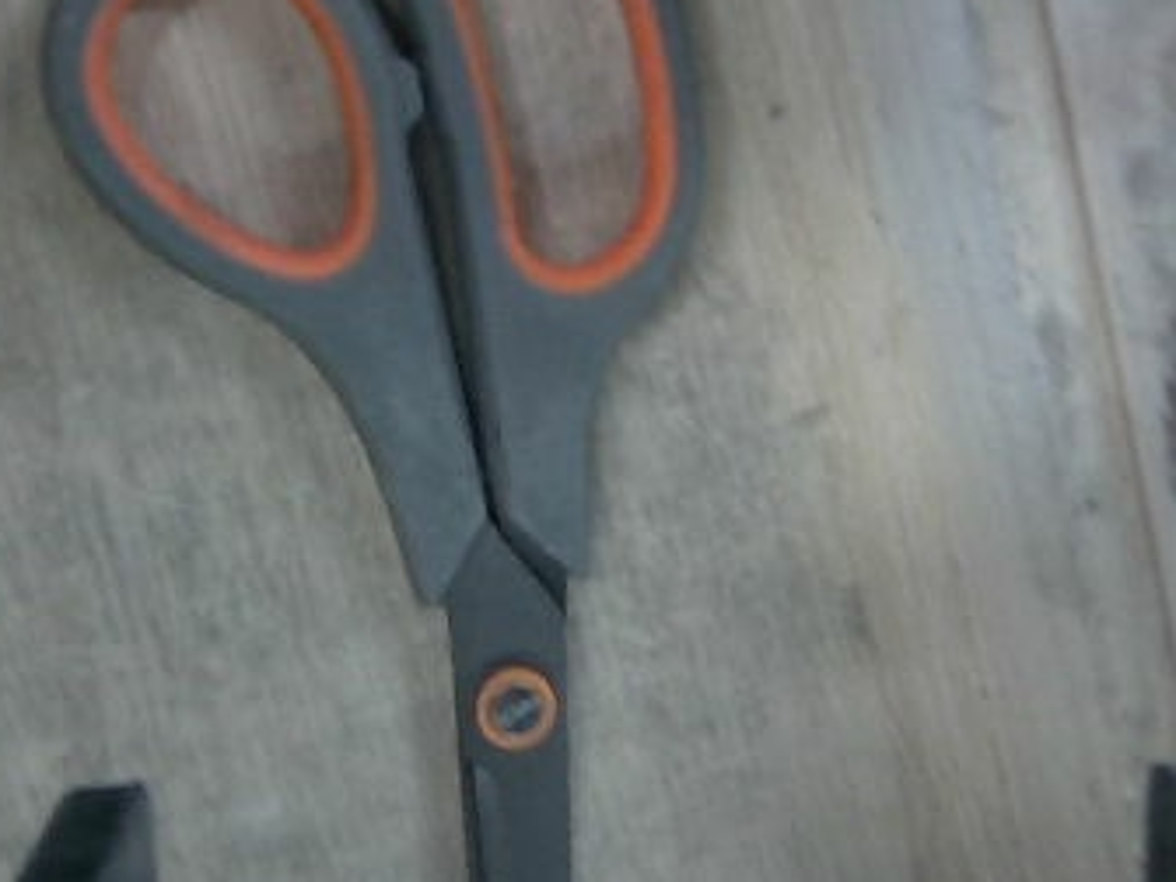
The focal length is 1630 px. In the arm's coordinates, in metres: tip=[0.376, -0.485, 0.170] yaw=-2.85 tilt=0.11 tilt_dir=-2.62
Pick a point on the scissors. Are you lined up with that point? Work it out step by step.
Scissors: at (519, 873)
Going straight down, the gripper lands at: (577, 656)
Gap right in the picture: about -0.009 m
Gap up in the picture: about -0.029 m
Picture right, in the arm's axes = (cos(yaw), sin(yaw)) = (cos(-2.85), sin(-2.85)) = (-0.958, -0.287)
Picture up, in the arm's axes = (-sin(yaw), cos(yaw)) = (0.287, -0.958)
Move = gap right * picture right + gap up * picture up = -0.009 * (-0.958, -0.287) + (-0.029) * (0.287, -0.958) = (0.000, 0.030) m
Goal = tip + move = (0.376, -0.485) + (0.000, 0.030) = (0.376, -0.455) m
Length of the move = sqrt(0.000^2 + 0.030^2) = 0.030 m
Lined up (within 0.02 m)? 0.030 >= 0.02, so no
